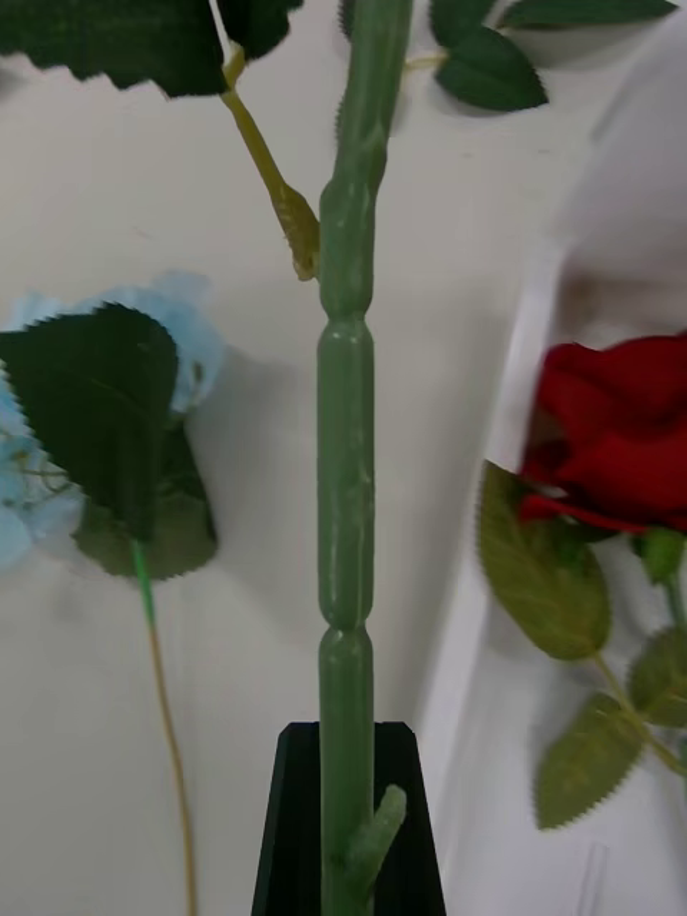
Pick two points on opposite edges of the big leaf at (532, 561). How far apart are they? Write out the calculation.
Physical size ≈ 6.5 cm
Endpoints: (481, 498), (601, 645)
Size in the image = √((601 - 481)² + (645 - 498)²) = 190 px
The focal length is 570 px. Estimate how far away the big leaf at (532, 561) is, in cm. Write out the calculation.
Distance = focal length · physical size / size in the image = 570 · 6.5 / 190 = 19.5 cm
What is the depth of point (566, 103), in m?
0.256
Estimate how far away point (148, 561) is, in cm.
29.2
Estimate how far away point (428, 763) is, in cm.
19.5
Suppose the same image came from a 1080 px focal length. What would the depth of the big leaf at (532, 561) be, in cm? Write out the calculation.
Distance = focal length · physical size / size in the image = 1080 · 6.5 / 190 = 36.9 cm
